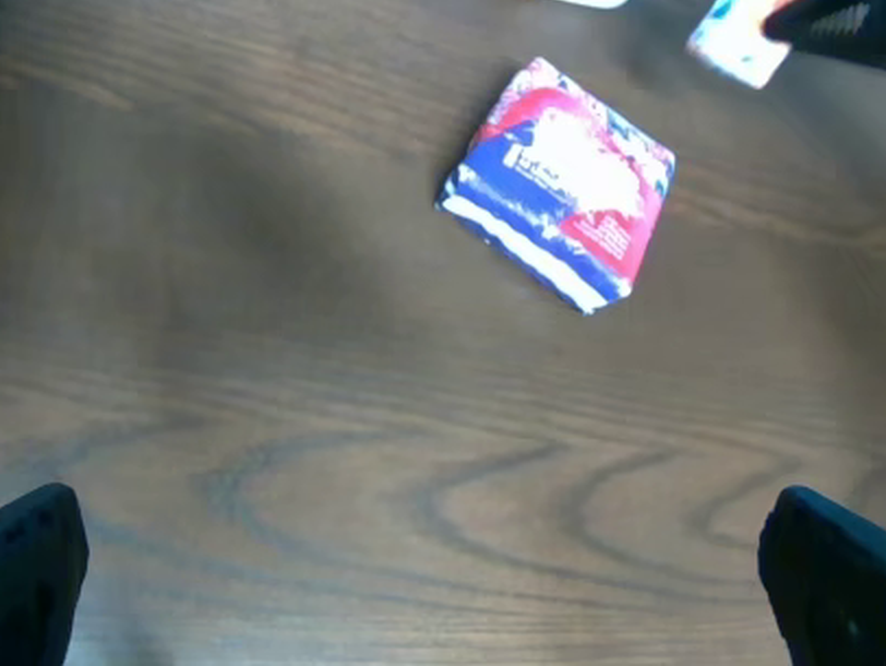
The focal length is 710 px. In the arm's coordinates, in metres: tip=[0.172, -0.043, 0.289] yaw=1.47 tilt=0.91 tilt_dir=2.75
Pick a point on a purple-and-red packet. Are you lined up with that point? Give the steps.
Purple-and-red packet: at (559, 182)
Spot straight below the gripper: (208, 560)
Error right in the picture ≈ 0.191 m
Error up in the picture ≈ 0.230 m
Picture right, in the arm's axes = (cos(yaw), sin(yaw)) = (cos(1.47), sin(1.47)) = (0.101, 0.995)
Picture up, in the arm's axes = (-sin(yaw), cos(yaw)) = (-0.995, 0.101)
Move = error right · picture right + error up · picture up = 0.191 · (0.101, 0.995) + 0.230 · (-0.995, 0.101) = (-0.210, 0.213) m
New position = tip + move = (0.172, -0.043) + (-0.210, 0.213) = (-0.038, 0.170) m
Distance to move = √((-0.210)² + 0.213²) = 0.299 m
Lined up (within 0.02 m)? 0.299 ≥ 0.02, so no
